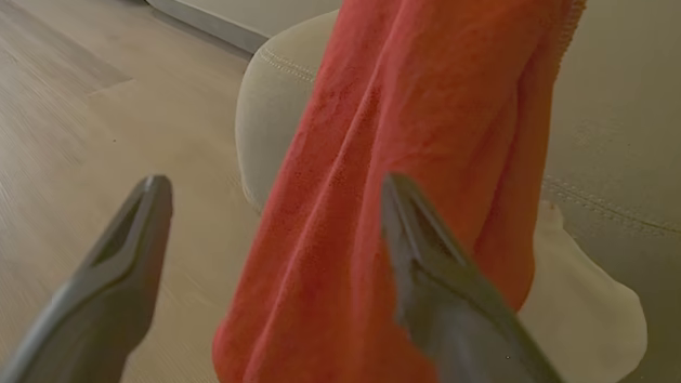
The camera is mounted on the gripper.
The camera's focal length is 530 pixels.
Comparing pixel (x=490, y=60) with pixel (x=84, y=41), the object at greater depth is pixel (x=84, y=41).
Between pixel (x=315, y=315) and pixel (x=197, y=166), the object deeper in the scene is pixel (x=197, y=166).
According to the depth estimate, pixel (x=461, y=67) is 179 millimetres from the camera.
